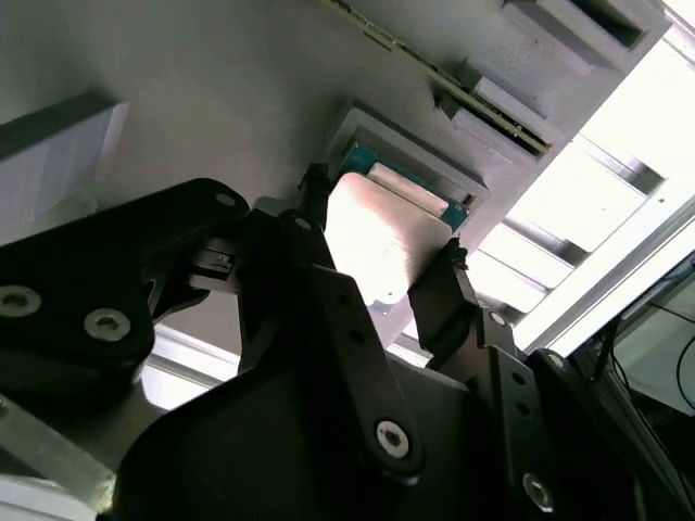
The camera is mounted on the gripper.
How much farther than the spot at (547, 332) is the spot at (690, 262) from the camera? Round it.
67 centimetres, approximately.

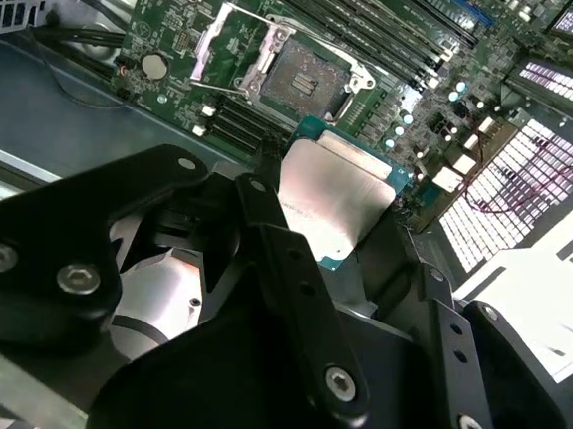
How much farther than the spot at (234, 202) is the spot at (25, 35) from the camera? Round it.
23 centimetres, approximately.

